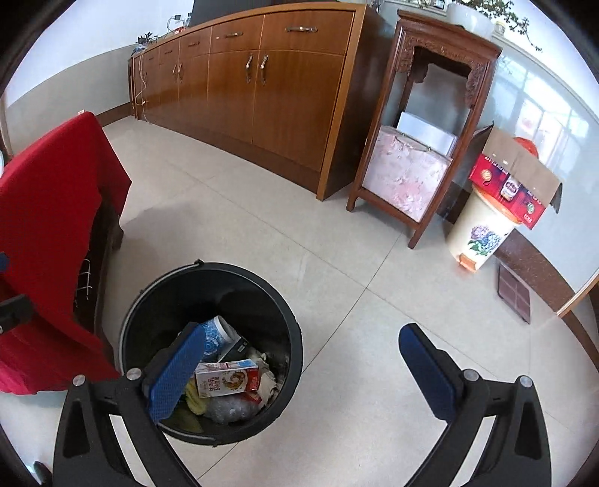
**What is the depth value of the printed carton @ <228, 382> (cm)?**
32.4 cm

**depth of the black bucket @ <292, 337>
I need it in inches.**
10.4 in

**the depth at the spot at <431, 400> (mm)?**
67 mm

